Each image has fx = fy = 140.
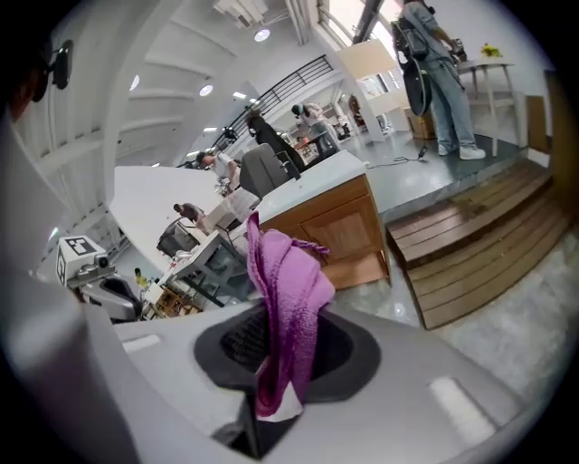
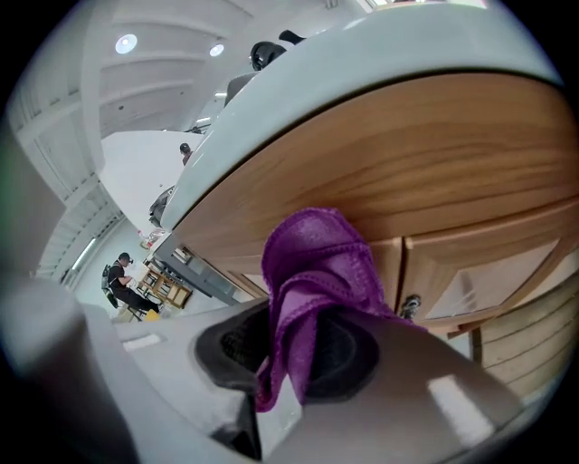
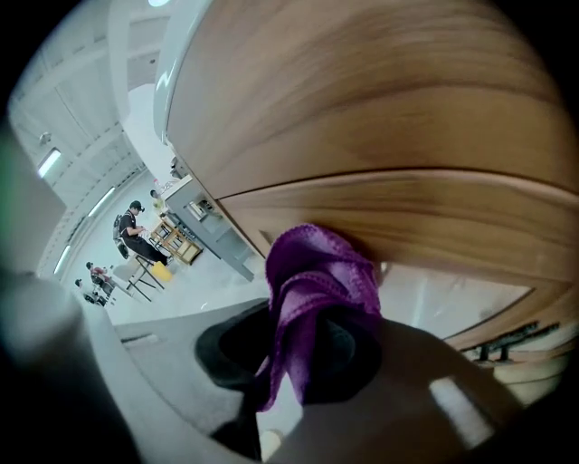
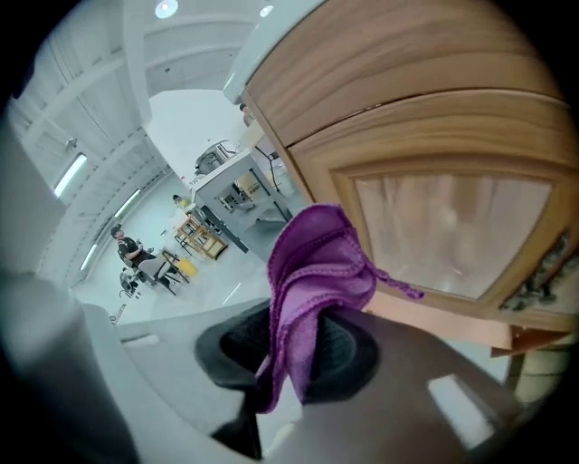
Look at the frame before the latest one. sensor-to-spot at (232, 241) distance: 116.2 centimetres
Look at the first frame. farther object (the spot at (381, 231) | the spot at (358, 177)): the spot at (381, 231)
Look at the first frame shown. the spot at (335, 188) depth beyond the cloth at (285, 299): 38.5 centimetres
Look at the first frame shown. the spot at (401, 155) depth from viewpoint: 137.5 centimetres
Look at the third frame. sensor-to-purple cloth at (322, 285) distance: 9.1 centimetres
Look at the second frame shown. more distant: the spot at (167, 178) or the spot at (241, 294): the spot at (167, 178)
